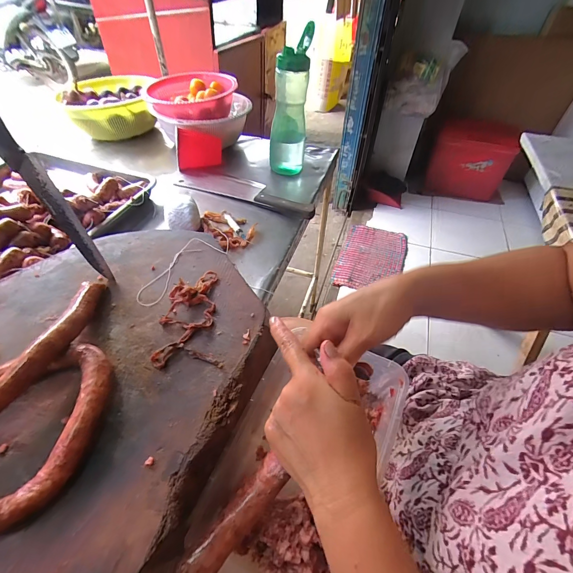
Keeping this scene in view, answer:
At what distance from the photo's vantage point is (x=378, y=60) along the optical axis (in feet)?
4.327

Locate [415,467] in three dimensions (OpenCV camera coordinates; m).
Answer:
(0.129, 0.182, 0.312)

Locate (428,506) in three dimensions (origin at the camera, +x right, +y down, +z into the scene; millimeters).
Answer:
(126, 195, 275)

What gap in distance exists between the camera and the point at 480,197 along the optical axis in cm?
198.4

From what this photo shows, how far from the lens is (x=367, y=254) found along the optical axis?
1.580 m

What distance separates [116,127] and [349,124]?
1099 millimetres

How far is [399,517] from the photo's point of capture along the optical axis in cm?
29.0

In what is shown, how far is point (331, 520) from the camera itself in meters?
0.224

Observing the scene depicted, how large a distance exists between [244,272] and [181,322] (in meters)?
0.211

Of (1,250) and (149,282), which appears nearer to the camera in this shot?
(149,282)

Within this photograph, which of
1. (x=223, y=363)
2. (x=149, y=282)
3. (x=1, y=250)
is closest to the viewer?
(x=223, y=363)

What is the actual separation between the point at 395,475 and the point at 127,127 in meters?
1.020

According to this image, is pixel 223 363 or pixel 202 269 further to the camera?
pixel 202 269

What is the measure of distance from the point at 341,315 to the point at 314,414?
0.090 m

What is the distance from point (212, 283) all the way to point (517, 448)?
345 millimetres

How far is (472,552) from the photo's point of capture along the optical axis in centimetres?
19.5

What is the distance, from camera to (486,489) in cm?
22.0

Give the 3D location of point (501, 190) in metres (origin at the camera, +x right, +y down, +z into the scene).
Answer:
(1.327, -0.595, 1.924)

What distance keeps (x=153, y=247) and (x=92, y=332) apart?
0.520 ft

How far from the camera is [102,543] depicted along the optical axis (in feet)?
0.758

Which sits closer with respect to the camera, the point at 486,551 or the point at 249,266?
the point at 486,551

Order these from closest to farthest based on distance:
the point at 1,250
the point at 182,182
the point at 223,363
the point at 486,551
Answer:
the point at 486,551
the point at 223,363
the point at 1,250
the point at 182,182

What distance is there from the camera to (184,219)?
1.944 feet
